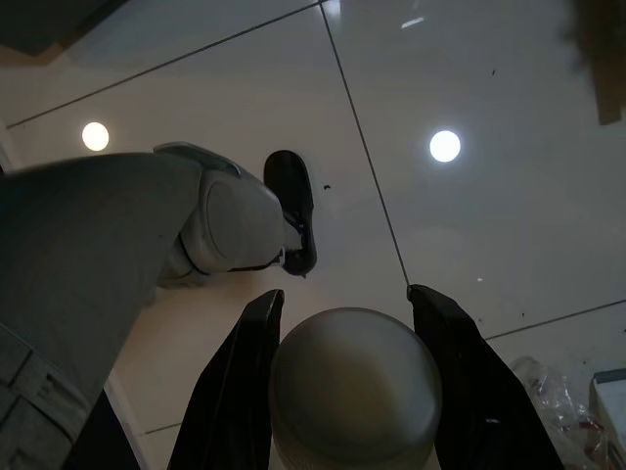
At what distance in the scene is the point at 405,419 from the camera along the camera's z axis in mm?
73

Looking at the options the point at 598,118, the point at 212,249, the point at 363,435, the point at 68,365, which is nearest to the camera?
the point at 363,435

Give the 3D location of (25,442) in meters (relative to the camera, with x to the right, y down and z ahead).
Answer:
(-0.077, 0.056, 0.105)

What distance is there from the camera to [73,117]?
610 mm

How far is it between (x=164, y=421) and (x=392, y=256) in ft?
1.588

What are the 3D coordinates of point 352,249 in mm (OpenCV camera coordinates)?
(60, 29, 609)

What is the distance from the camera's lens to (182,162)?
0.761 feet

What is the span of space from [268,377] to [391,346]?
0.026 metres

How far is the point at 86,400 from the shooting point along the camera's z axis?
12.1 cm

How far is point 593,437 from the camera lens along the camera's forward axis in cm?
55.1

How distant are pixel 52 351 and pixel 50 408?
1.6 cm

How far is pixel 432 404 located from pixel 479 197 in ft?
1.825

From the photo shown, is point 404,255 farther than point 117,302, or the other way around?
point 404,255

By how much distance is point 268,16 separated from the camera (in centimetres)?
56.1

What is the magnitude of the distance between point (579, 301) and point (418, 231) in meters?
0.258

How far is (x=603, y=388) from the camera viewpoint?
575 mm

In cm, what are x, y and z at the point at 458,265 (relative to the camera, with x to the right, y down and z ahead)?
(21.9, 5.4, 59.8)

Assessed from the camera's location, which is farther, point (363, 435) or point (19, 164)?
point (19, 164)

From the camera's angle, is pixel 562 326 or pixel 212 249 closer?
pixel 212 249

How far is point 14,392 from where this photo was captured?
0.105m

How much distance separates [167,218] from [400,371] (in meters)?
0.151

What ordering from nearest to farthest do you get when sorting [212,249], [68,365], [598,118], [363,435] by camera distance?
[363,435] → [68,365] → [212,249] → [598,118]

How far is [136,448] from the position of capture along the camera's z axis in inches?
27.28
